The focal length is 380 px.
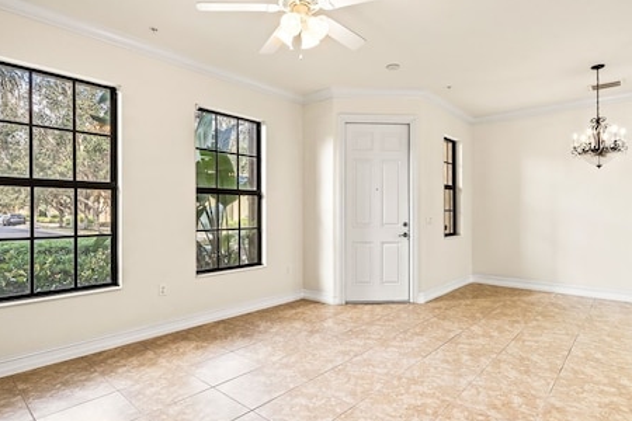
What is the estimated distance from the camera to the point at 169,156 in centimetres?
385

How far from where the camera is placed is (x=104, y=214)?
3483mm

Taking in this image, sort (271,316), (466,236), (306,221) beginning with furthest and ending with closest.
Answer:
(466,236) → (306,221) → (271,316)

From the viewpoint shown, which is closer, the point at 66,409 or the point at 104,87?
the point at 66,409

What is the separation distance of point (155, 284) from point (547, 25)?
421 cm

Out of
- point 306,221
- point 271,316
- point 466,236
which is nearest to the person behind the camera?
point 271,316

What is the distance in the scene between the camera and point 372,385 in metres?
2.65

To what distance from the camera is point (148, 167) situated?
12.1 ft

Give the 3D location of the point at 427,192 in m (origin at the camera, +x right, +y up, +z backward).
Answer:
(1.52, 0.24, -5.11)

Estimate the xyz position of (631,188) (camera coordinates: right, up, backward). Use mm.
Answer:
(4150, 285, -4881)

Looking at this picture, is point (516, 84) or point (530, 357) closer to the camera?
point (530, 357)

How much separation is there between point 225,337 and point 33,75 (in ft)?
8.96

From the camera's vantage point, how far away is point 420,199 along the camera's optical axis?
16.3ft

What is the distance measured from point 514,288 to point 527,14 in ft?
13.7

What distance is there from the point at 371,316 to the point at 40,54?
392 centimetres

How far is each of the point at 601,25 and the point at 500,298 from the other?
342 cm

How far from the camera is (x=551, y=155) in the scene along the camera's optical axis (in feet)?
18.1

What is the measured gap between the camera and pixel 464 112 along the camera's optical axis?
19.5 ft

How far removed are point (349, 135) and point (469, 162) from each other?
2482 millimetres

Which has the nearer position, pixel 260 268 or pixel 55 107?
pixel 55 107

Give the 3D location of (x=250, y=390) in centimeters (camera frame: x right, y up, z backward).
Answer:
(-44, -122, -259)

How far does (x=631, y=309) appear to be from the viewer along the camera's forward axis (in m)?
4.53

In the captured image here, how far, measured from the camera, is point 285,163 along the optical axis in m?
5.05
